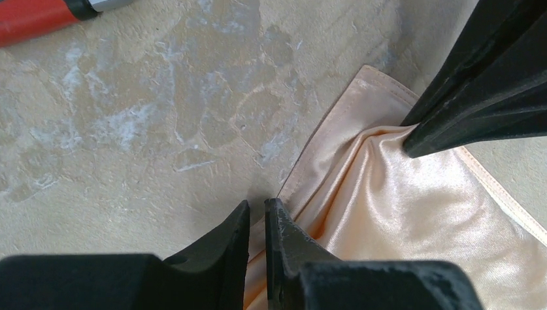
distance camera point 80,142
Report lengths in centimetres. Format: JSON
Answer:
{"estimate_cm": 13.5}
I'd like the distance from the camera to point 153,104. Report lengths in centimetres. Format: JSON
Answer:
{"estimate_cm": 13.7}
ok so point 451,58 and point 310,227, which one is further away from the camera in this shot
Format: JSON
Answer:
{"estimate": "point 310,227"}
